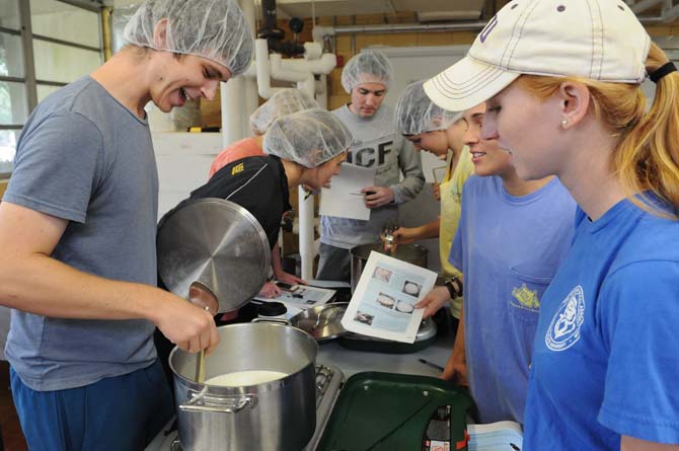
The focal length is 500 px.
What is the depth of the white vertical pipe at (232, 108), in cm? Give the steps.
Edge pixels: (232, 78), (233, 142)
True span parallel to the image plane ~ 33.1 cm
Span in pixels = sqrt((233 - 232)**2 + (142 - 78)**2) = 64 px
Distance from the camera = focal length * true span / span in pixels = 500 * 33.1 / 64 = 258.6 cm
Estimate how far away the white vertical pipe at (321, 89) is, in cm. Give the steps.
Edge pixels: (321, 74), (321, 106)
True span parallel to the image plane ~ 22.0 cm
Span in pixels = 106 - 74 = 32 px
Distance from the camera = focal length * true span / span in pixels = 500 * 22.0 / 32 = 343.8 cm
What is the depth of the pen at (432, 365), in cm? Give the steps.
Edge pixels: (418, 359), (443, 369)
True span parallel to the image plane ~ 7.0 cm
Span in pixels = sqrt((443 - 418)**2 + (369 - 359)**2) = 27 px
Distance from the camera = focal length * true span / span in pixels = 500 * 7.0 / 27 = 129.6 cm
